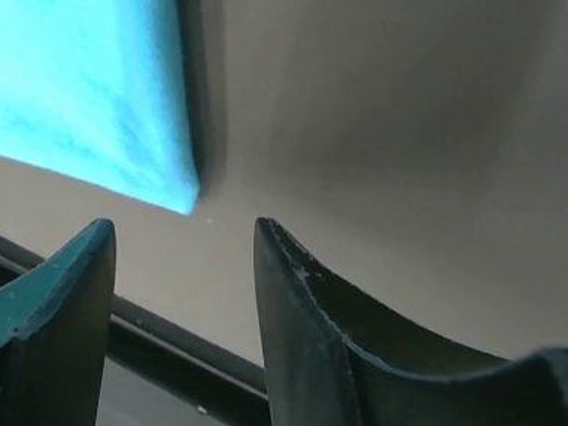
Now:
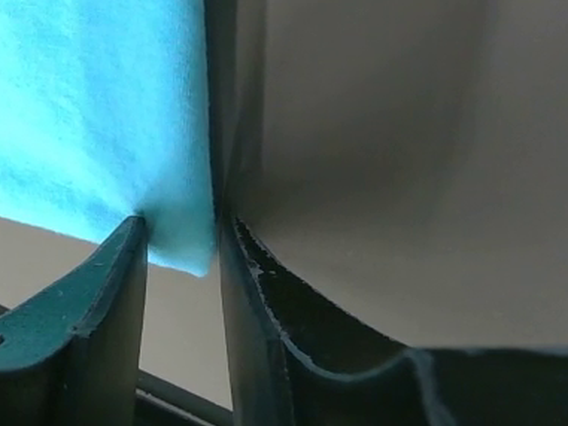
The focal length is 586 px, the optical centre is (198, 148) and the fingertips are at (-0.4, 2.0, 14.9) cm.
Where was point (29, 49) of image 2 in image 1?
[32, 10]
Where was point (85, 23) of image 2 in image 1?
out of view
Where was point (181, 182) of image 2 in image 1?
[159, 122]
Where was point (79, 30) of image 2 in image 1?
out of view
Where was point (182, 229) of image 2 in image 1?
[167, 169]
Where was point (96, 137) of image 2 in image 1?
[91, 86]
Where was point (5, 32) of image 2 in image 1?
out of view
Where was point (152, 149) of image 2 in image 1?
[133, 92]
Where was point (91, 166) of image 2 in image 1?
[88, 112]
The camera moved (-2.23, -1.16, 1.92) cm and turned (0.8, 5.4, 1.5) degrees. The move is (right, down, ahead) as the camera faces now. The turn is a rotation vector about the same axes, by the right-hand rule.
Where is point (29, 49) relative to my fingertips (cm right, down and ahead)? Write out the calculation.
In image 1: (32, 10)
Lens distortion: small
With the camera's turn undone = (32, 10) rotated by (-0.8, -5.4, -1.5) degrees = (-32, 20)
Parallax in x = -32 − 29 = -61 px
Pixels from centre = -32 − 198 = -230 px
Depth = (focal length × move right − pixels from centre × move ahead) / parallax = (586 × (-2.23) − (-230) × 1.92) / (-61) = (-1306.78 − (-441.6)) / (-61) = -865.18 / (-61) = 14.2 cm
Right of the camera = (x − centre x) × depth / focal length = (29 − 198) × 14.2 / 586 = -4.1 cm
Down from the camera = (y − centre y) × depth / focal length = (49 − 148) × 14.2 / 586 = -2.4 cm
Offset = (right, down, depth) − fingertips = (-4.1, -2.4, 14.2) − (-0.4, 2.0, 14.9) = (-3.7, -4.4, -0.7) cm
Between the fingers? no
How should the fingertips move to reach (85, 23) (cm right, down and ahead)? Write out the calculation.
In image 1: out of view, so can't triangulate
Depth by eye ≈ 13.0 cm
Right of the camera = (x − centre x) × depth / focal length = (85 − 198) × 13.0 / 586 = -2.5 cm
Down from the camera = (y − centre y) × depth / focal length = (23 − 148) × 13.0 / 586 = -2.8 cm
Offset = (right, down, depth) − fingertips = (-2.5, -2.8, 13.0) − (-0.4, 2.0, 14.9) = (-2.1, -4.8, -1.9) cm
Between the fingers? no
